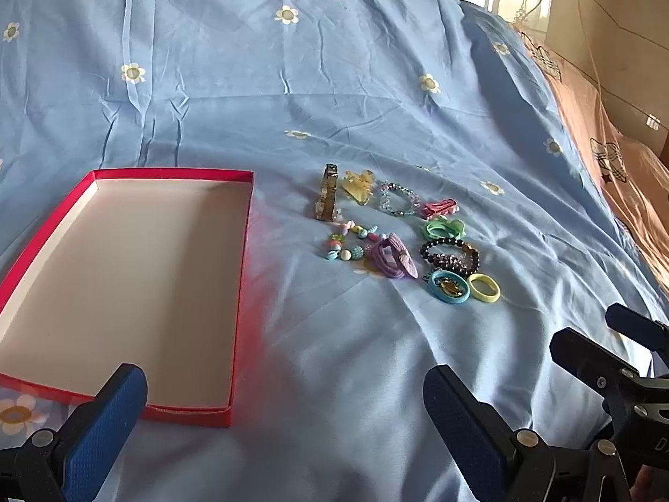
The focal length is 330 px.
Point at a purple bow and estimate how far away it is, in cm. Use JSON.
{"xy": [393, 258], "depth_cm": 30.3}
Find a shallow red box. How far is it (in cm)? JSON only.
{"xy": [32, 264], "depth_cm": 24.9}
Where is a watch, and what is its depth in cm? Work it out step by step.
Location: (329, 191)
Edges: (325, 221), (326, 165)
Span in the image = √((326 − 325)² + (221 − 165)²) = 56 px
True span ≈ 6.1 cm
Distance = focal length × true span / span in the image = 330 × 6.1 / 56 = 35.9 cm
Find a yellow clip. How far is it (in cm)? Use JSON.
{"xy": [358, 185], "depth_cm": 37.4}
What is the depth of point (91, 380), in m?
0.193
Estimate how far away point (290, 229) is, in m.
0.338
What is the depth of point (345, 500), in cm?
14.6
